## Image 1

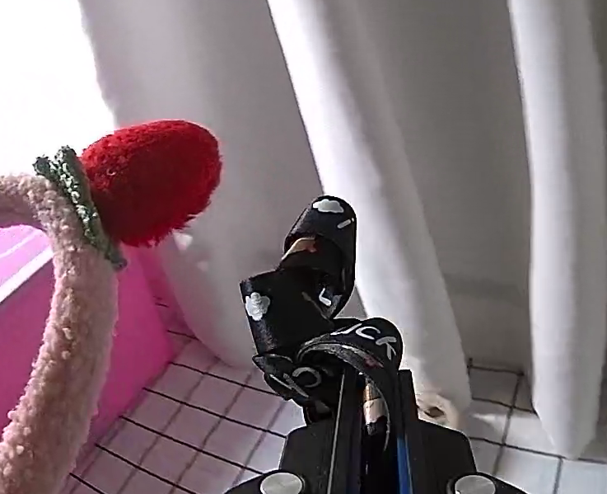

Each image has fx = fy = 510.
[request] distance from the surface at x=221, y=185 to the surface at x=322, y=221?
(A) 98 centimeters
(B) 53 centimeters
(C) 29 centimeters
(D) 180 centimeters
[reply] C
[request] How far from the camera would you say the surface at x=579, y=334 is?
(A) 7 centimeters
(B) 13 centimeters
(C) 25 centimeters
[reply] C
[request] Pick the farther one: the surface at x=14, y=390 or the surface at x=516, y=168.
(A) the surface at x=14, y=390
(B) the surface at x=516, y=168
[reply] A
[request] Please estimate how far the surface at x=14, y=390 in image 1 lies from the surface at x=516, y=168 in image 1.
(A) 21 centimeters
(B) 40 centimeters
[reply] B
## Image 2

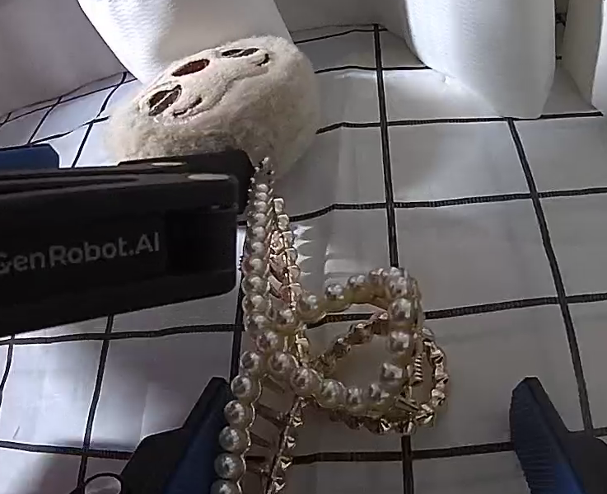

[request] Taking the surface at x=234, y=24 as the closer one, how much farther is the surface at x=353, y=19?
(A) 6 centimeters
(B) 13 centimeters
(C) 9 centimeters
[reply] A
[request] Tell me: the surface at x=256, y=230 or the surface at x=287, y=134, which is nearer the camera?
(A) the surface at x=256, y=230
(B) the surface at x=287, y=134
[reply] A
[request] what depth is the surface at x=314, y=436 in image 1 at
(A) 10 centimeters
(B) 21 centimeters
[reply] A
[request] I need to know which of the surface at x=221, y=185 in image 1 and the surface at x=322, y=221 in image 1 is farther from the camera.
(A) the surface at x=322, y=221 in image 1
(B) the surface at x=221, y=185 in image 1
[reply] B
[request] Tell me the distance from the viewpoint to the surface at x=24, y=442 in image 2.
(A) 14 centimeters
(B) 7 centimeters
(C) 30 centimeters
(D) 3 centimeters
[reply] A
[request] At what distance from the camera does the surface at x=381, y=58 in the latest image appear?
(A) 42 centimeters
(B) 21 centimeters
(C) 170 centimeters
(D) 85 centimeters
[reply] B
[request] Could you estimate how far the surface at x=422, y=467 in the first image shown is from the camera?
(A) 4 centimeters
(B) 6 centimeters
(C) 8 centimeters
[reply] C
